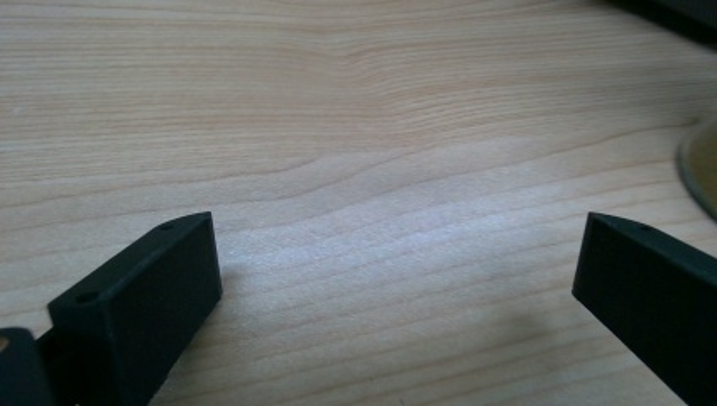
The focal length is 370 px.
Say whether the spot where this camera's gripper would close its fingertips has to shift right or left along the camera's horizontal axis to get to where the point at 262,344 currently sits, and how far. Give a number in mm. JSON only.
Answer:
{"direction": "left", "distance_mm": 37}

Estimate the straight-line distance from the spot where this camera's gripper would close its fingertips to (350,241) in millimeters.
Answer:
16

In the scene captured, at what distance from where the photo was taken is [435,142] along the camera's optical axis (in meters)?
0.15

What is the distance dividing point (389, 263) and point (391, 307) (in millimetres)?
14

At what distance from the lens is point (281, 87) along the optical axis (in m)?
0.15

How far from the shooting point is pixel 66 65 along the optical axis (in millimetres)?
147

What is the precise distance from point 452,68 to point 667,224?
10.7cm

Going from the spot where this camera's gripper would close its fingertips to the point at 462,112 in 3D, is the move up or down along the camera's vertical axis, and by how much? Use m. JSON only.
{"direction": "up", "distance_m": 0.046}

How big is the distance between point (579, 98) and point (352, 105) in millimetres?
106

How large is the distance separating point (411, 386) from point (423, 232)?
49 millimetres

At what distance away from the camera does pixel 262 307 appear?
11.0cm

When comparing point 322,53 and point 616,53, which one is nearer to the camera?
point 322,53

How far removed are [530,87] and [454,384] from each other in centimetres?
13.4

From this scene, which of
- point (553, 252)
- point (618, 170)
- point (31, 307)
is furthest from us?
point (618, 170)

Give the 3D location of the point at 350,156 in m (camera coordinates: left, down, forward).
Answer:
(0.003, -0.018, 0.140)

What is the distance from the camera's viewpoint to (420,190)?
5.36 inches

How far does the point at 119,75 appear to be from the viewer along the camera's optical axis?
0.15m

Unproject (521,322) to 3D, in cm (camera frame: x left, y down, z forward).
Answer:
(-5.2, 3.8, 11.6)

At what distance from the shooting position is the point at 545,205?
138 mm

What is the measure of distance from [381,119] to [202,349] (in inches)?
4.08

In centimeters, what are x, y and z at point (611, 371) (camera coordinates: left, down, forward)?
(-7.7, 5.1, 11.1)

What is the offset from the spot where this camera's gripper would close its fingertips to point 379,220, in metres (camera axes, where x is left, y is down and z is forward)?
(0.002, -0.001, 0.015)

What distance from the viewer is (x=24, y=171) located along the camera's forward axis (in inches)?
4.82

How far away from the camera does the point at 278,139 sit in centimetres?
14.0

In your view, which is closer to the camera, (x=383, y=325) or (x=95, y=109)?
(x=383, y=325)

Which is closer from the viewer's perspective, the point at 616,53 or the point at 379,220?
the point at 379,220

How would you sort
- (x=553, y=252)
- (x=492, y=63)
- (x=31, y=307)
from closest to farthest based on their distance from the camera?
(x=31, y=307)
(x=553, y=252)
(x=492, y=63)
